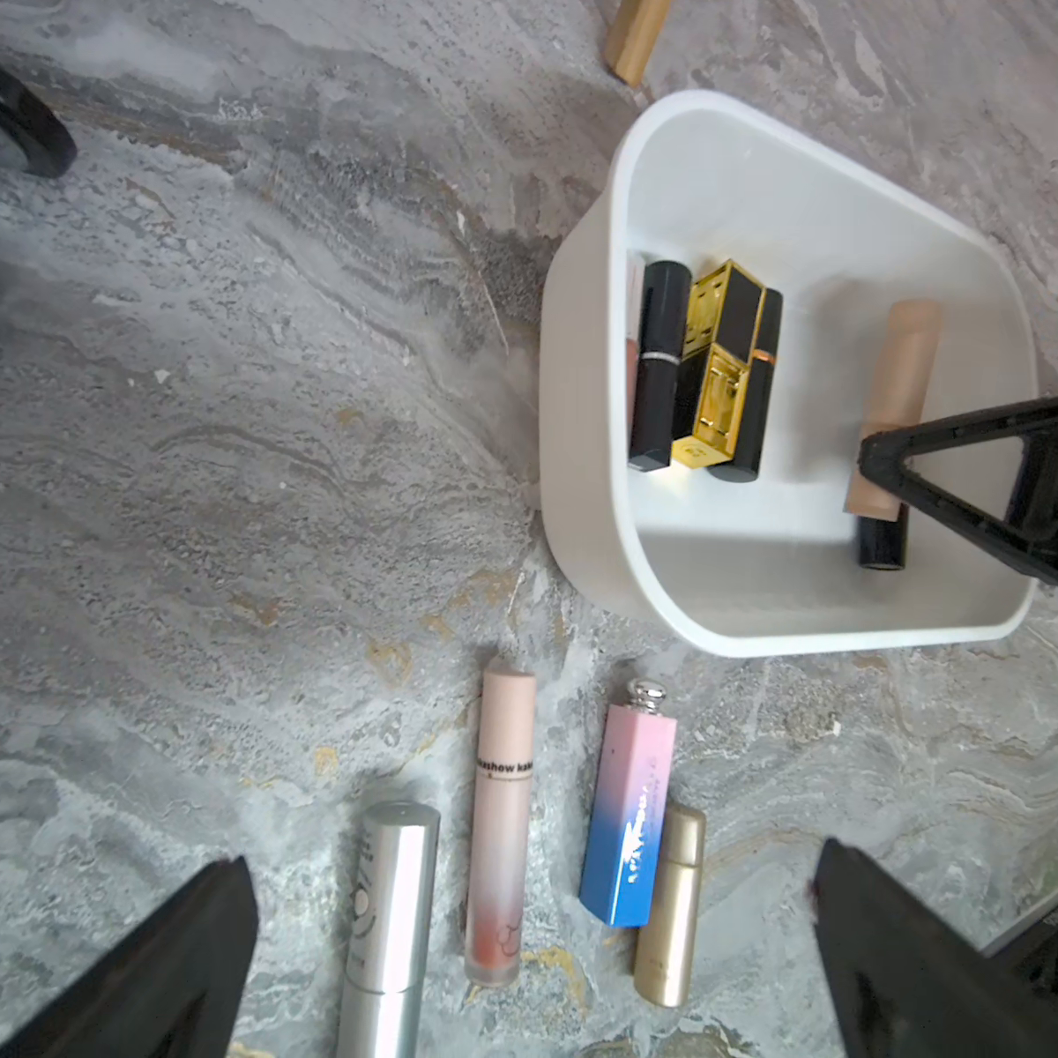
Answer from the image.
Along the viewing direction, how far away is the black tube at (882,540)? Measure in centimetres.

29 centimetres

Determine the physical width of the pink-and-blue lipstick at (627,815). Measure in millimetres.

26 millimetres

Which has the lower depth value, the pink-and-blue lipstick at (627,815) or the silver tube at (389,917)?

the silver tube

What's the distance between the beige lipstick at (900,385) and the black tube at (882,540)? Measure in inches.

3 inches

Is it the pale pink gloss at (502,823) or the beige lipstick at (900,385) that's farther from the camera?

the beige lipstick

